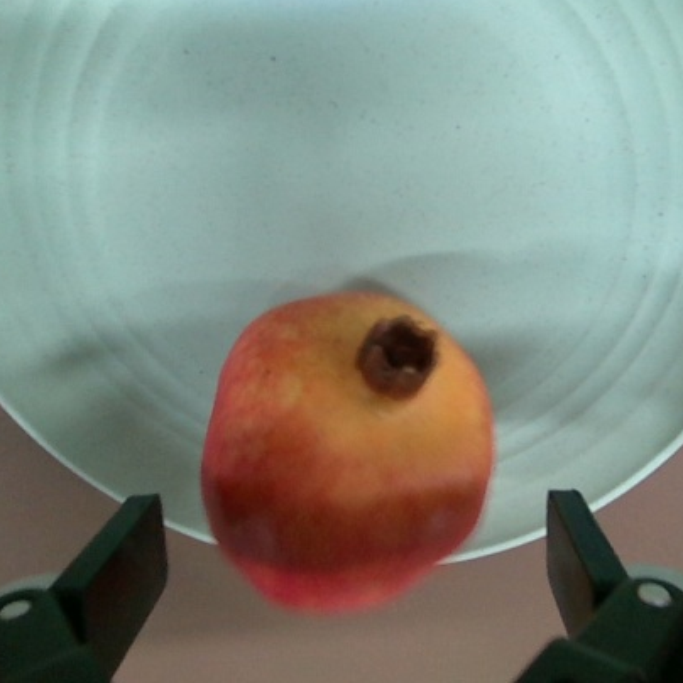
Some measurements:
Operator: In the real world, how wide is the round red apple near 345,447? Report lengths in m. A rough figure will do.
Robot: 0.08 metres wide.
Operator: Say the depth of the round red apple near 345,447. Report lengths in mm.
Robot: Its depth is about 154 millimetres.
